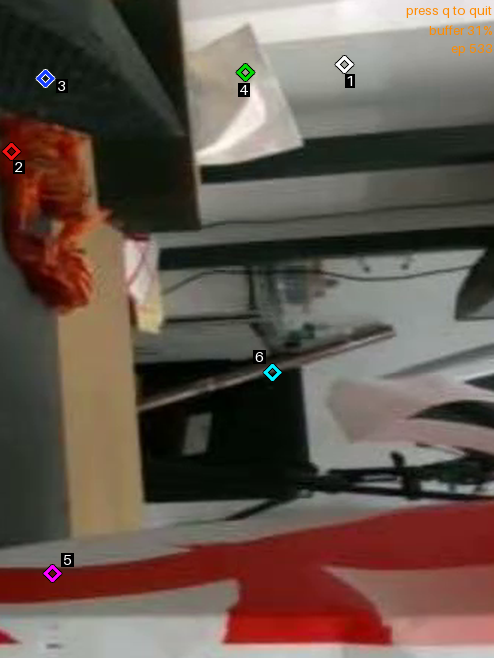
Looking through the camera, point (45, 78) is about 11.0 centimetres away.
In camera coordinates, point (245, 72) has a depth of 75.4 centimetres.
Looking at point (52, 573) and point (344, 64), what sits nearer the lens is point (52, 573).
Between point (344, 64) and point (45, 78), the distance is 87.6 centimetres.
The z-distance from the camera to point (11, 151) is 52.2 centimetres.
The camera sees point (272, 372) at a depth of 293.8 centimetres.
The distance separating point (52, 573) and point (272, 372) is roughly 271.0 centimetres.
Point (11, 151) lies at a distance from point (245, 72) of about 29.6 centimetres.
